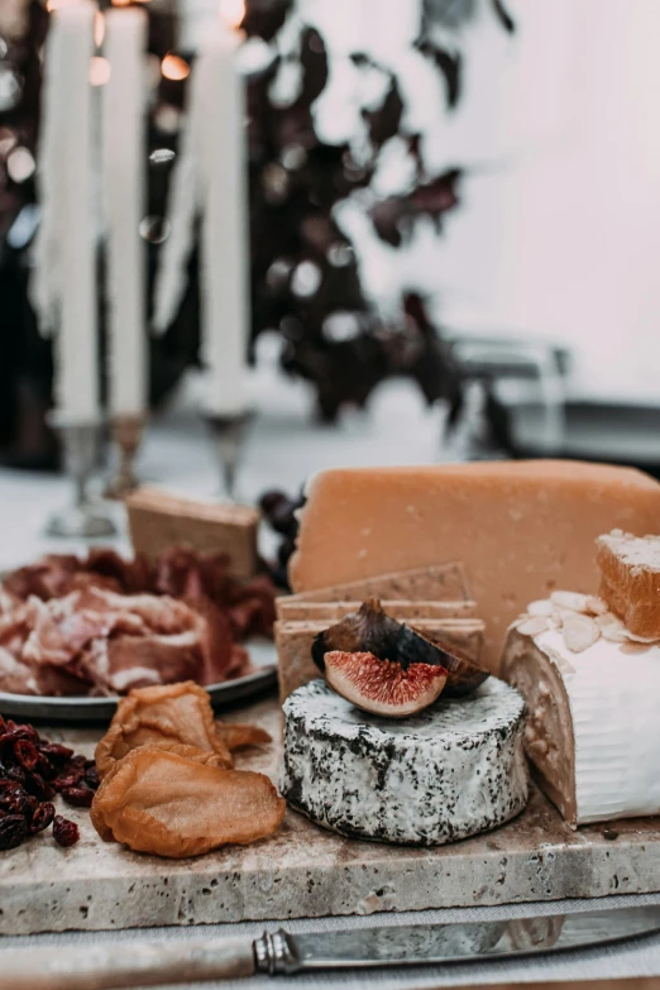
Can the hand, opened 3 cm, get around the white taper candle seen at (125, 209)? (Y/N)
Y.
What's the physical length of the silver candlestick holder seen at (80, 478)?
6.6 cm.
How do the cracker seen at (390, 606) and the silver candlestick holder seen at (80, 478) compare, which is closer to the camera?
The cracker.
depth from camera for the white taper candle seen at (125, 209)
93.0 cm.
